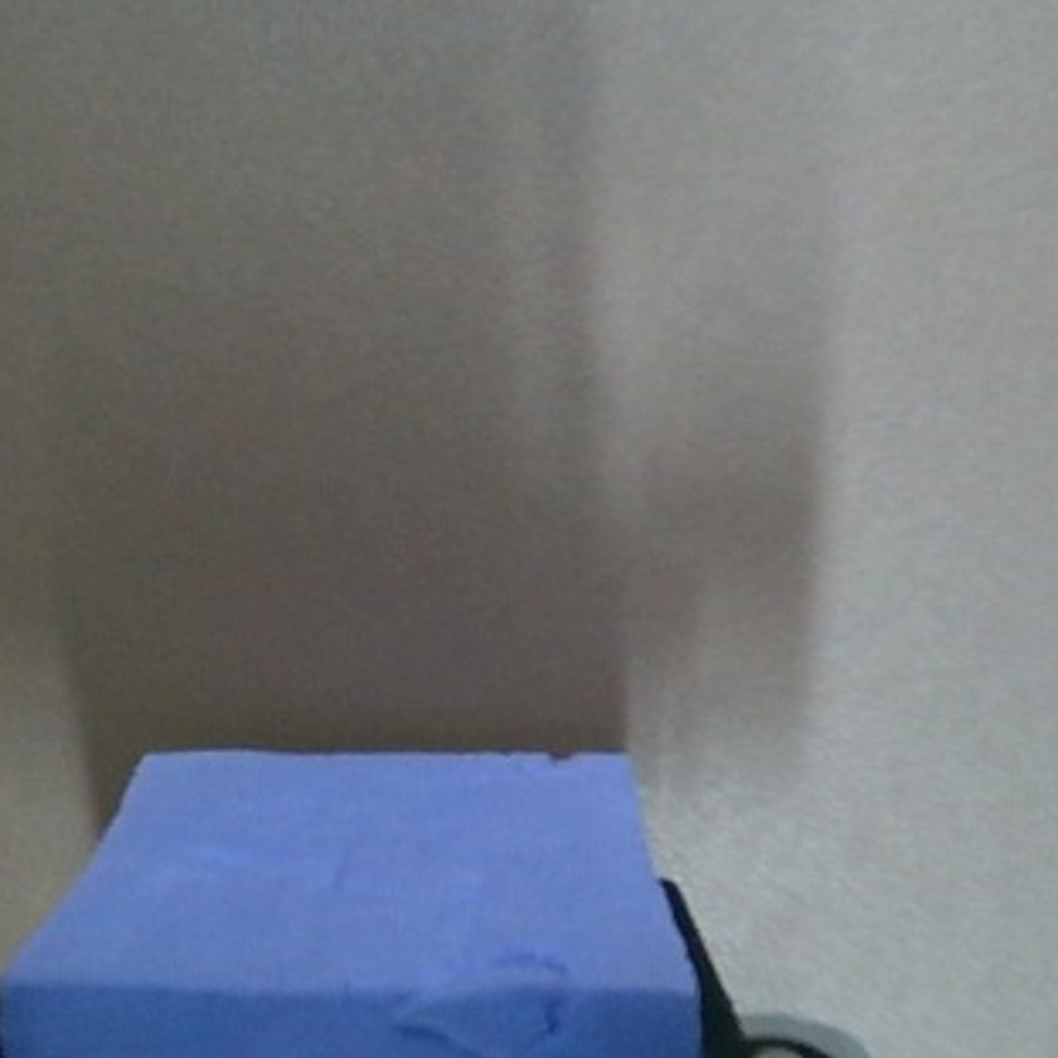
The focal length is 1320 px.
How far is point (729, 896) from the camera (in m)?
0.18
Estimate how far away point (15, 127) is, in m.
0.16
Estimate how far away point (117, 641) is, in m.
0.17
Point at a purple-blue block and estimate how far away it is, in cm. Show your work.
Pixel: (355, 1012)
Endpoints: (1, 1018), (695, 1018)
Apparent size = 695 - 1 = 694 px
True size: about 6.0 cm
Distance from the camera = focal length * true size / apparent size = 1320 * 6.0 / 694 = 11.4 cm
